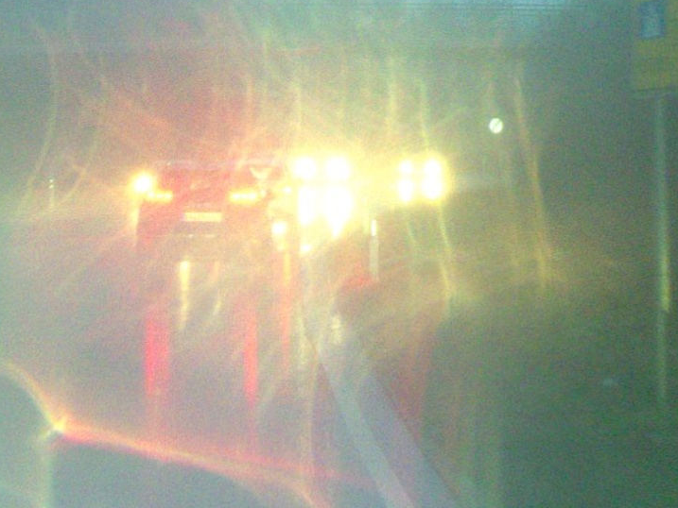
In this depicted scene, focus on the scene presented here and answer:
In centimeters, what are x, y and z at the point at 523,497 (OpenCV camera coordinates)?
(91, 120, 1612)

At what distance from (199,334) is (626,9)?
74.0 feet

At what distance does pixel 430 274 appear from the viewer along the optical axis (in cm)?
4291

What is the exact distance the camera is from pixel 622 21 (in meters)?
19.2

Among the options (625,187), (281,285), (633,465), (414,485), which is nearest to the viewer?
(414,485)

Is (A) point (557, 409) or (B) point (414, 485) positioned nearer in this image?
(B) point (414, 485)

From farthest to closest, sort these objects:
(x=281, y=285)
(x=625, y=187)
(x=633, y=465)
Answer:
(x=281, y=285), (x=625, y=187), (x=633, y=465)

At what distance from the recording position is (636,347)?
28624 millimetres

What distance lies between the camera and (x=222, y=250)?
41614 mm

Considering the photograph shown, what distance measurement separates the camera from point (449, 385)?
2288 cm

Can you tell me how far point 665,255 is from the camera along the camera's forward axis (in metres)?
19.4

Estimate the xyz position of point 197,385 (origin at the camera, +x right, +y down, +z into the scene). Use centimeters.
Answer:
(-183, 170, 4180)

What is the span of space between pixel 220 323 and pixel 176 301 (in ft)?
2.13

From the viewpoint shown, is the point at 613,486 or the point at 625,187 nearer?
the point at 613,486

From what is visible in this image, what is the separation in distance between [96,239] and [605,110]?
2250 centimetres

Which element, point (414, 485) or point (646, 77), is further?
point (646, 77)

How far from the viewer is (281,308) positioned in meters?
41.7

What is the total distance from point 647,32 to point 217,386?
73.6ft

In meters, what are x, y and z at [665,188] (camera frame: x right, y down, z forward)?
(1.94, -0.39, 19.49)

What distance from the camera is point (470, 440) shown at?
18.1 metres

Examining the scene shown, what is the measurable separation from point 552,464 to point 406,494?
116 inches

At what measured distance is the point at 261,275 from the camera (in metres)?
41.6

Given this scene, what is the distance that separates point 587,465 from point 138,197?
25108mm
